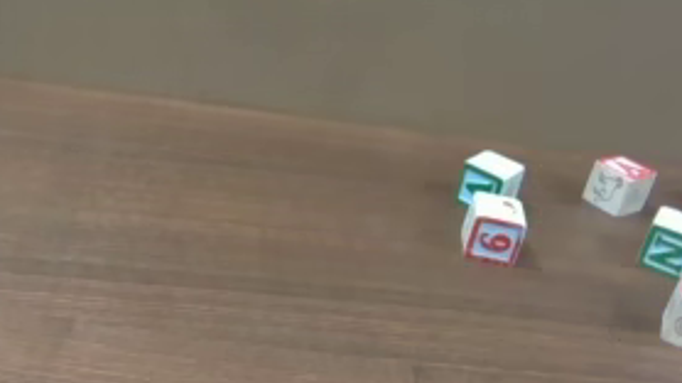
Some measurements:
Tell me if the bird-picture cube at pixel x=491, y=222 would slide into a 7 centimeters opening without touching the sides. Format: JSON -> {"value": true}
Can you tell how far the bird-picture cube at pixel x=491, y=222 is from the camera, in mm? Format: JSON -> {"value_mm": 461}
